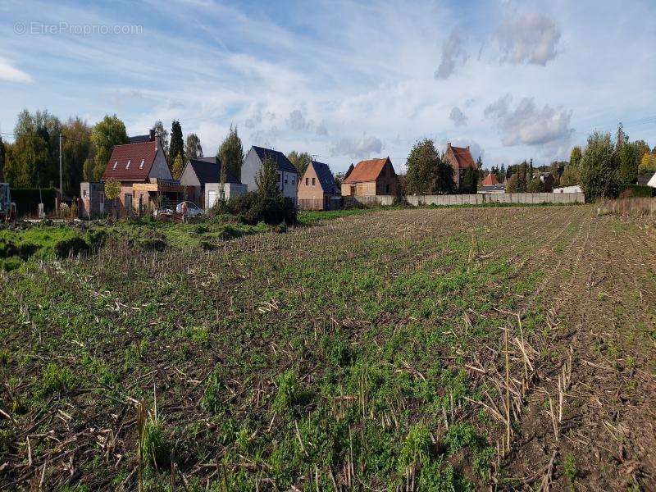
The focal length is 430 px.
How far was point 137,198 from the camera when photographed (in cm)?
4075

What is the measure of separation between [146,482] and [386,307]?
4.83 m

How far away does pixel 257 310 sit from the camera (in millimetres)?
7812

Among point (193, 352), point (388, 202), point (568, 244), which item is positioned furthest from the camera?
point (388, 202)

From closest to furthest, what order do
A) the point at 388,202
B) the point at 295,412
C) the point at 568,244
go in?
the point at 295,412
the point at 568,244
the point at 388,202

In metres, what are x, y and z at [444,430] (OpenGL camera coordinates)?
(1.17, -1.85, -4.37)

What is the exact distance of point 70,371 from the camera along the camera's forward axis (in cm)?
574

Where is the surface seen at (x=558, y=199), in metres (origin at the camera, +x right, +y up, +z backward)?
(25.76, 5.19, -48.56)

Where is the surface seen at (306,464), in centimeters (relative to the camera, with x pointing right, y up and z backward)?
(-20, -206, -408)

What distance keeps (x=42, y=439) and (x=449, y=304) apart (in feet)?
20.4

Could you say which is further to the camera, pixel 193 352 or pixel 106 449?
pixel 193 352

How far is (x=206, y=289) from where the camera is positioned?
30.4 feet

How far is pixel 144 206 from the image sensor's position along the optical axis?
119 feet

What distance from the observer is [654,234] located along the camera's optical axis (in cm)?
1716

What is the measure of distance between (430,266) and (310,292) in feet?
12.6

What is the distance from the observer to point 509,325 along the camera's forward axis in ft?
21.9

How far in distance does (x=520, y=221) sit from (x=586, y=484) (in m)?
24.7

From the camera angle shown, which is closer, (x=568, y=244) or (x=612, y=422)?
(x=612, y=422)

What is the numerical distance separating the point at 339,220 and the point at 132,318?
2628 cm

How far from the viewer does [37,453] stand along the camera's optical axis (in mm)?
4348

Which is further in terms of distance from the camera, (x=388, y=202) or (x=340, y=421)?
(x=388, y=202)

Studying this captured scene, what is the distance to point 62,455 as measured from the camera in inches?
170

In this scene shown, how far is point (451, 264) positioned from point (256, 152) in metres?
44.8
